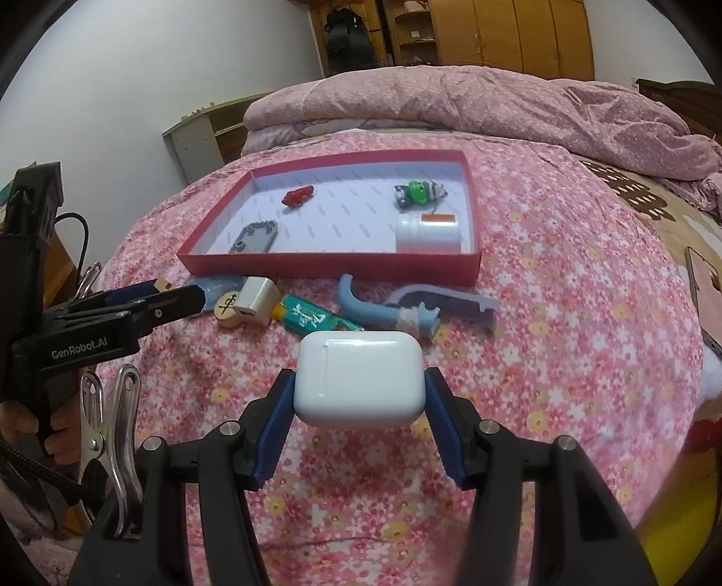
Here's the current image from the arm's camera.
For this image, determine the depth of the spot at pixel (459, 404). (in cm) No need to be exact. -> approximately 9cm
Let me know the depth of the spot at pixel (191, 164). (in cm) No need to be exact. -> approximately 129cm
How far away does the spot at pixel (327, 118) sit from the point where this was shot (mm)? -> approximately 722mm
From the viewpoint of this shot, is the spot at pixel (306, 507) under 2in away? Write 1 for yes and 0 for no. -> 0
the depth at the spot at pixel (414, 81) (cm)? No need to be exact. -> approximately 59cm
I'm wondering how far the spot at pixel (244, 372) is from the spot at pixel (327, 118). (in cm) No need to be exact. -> approximately 82cm
